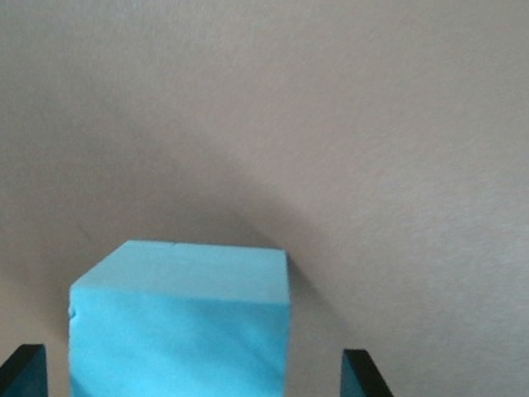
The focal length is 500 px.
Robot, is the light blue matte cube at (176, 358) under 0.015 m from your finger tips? No
